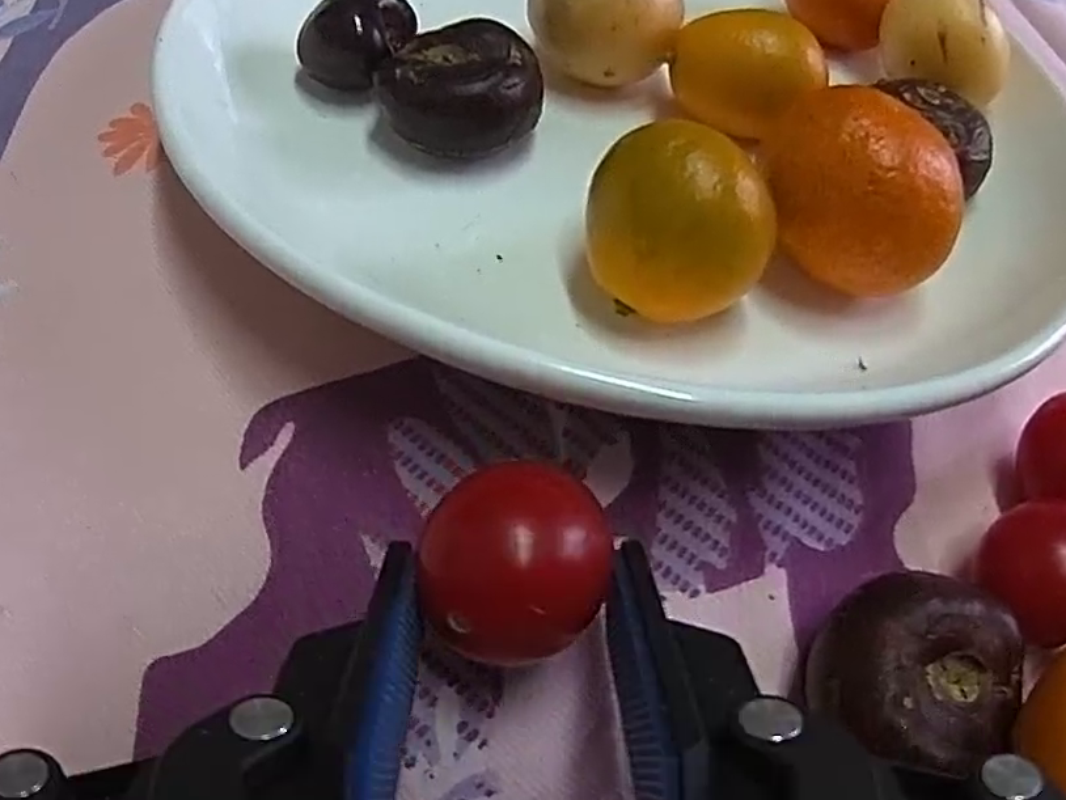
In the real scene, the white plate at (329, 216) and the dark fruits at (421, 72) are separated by 3.9cm, point to point.
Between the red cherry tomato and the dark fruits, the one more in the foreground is the red cherry tomato.
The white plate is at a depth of 17.3cm.
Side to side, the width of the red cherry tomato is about 2.7cm.
